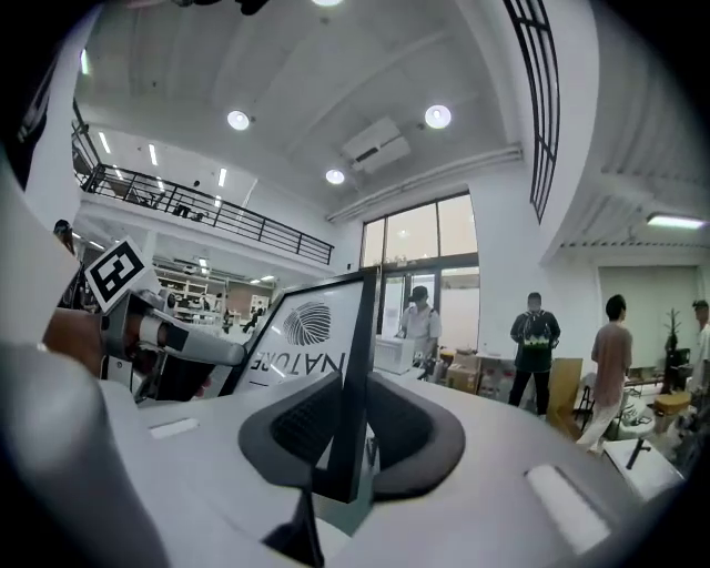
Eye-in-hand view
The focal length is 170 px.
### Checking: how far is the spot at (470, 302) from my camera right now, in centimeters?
318.9

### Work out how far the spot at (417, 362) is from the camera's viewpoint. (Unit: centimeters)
163.5

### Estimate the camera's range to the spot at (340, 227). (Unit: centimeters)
636.0

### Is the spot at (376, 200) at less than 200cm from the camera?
no

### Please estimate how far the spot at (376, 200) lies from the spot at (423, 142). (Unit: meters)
2.131

